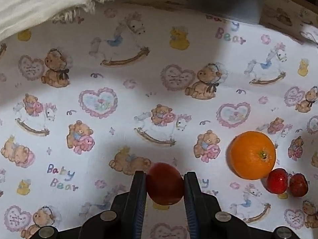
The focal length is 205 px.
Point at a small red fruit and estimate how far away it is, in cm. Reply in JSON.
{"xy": [164, 183], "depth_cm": 11.6}
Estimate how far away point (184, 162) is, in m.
0.207
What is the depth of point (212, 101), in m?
0.188
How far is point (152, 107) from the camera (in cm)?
18.7
